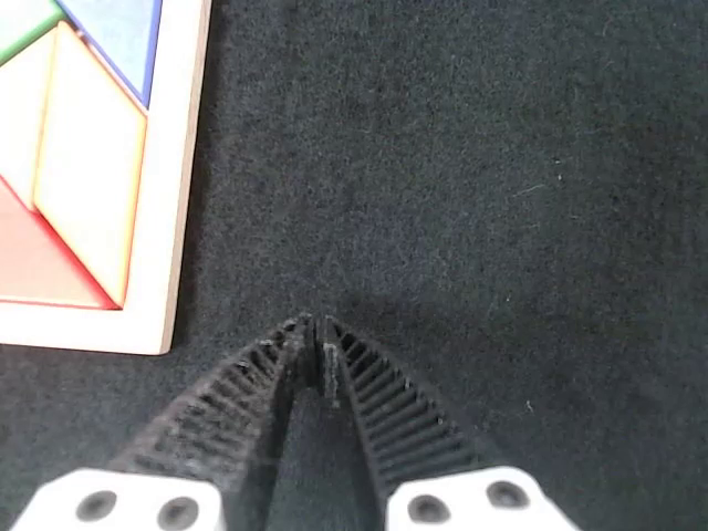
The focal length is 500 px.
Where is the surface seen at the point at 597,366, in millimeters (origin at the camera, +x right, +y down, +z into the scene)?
(69, 30, 139)

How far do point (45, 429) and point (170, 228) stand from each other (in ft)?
0.202

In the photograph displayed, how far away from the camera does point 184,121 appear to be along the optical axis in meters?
0.133

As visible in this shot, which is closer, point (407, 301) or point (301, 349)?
point (301, 349)

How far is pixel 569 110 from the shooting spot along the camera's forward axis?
14.3 centimetres

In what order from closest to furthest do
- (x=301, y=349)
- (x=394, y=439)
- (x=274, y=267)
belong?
(x=394, y=439) < (x=301, y=349) < (x=274, y=267)

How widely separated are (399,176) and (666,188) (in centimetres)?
7.6

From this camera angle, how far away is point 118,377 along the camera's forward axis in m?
0.133

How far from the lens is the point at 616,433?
138mm

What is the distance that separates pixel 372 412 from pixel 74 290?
0.273 ft

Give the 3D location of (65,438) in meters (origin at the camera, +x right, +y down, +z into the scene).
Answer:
(-0.073, 0.047, 0.131)

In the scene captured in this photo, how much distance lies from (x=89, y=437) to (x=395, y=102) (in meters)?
0.121

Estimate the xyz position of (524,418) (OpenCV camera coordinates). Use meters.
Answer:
(0.048, 0.044, 0.137)

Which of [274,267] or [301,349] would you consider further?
[274,267]

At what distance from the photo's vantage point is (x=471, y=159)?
0.141 m

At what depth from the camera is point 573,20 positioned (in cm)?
14.5

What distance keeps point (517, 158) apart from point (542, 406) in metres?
0.069

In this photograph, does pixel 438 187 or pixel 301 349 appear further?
pixel 438 187

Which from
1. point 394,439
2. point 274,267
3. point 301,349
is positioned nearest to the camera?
point 394,439

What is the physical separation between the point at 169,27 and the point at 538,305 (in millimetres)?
125

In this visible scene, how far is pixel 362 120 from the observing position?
0.460ft

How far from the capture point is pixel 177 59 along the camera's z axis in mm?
134

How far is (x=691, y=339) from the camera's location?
0.141m
